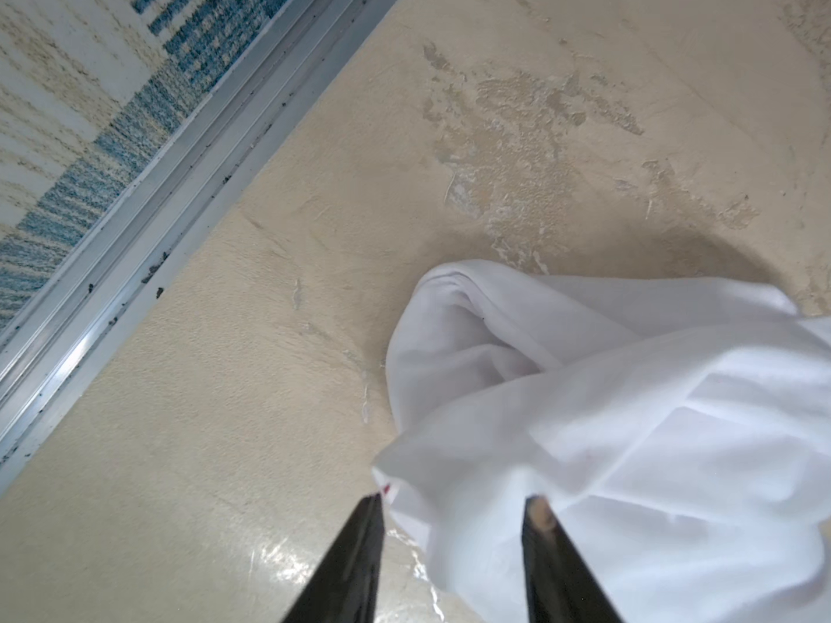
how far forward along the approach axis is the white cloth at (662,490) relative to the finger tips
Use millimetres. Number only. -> 36
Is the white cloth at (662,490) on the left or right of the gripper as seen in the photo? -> right
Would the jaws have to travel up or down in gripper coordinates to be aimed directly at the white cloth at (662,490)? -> down
